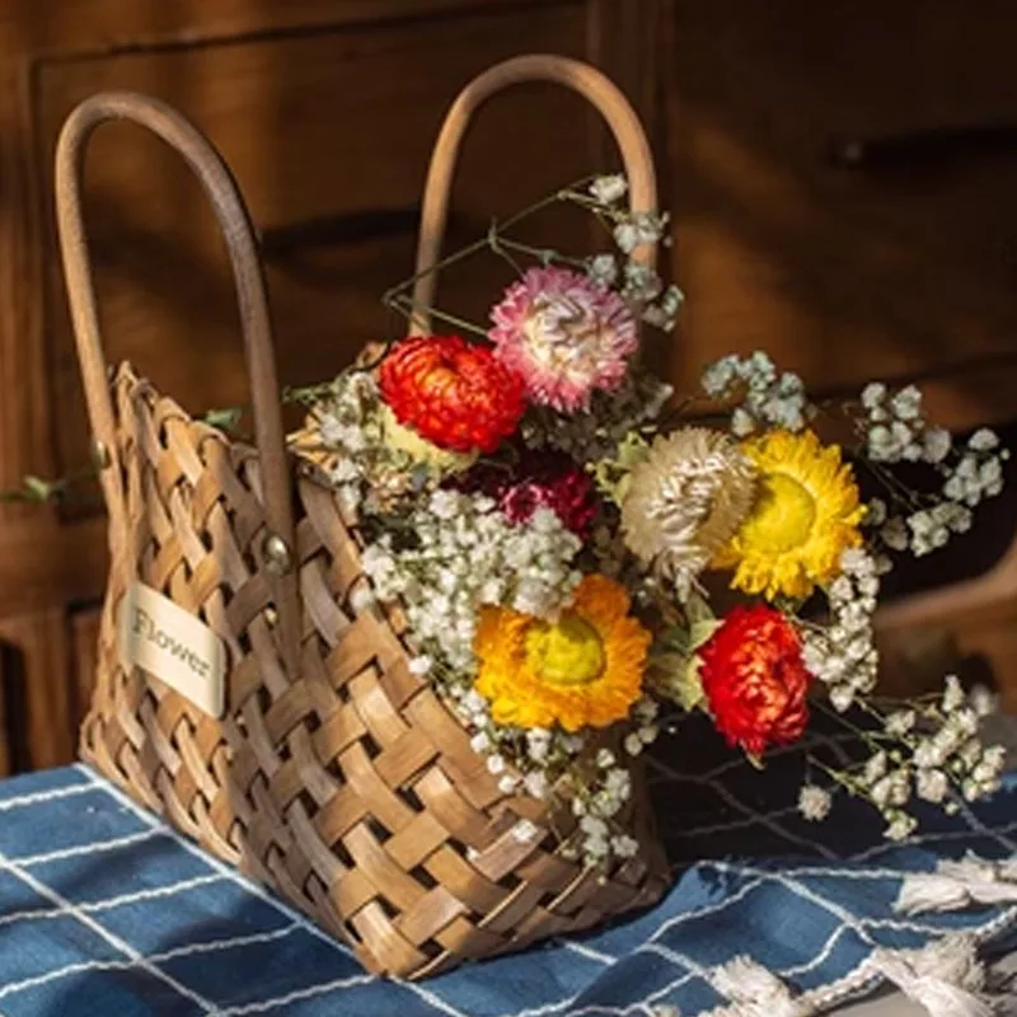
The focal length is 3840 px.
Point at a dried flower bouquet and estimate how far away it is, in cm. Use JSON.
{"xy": [640, 537], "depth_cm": 95.2}
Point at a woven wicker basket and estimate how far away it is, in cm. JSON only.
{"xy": [298, 636], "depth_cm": 98.2}
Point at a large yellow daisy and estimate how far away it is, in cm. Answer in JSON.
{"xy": [563, 661], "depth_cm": 94.5}
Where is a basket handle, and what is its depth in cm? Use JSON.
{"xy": [244, 295], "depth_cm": 95.9}
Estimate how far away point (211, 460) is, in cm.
100.3
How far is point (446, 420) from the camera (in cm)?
93.1
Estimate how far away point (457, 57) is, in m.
1.297
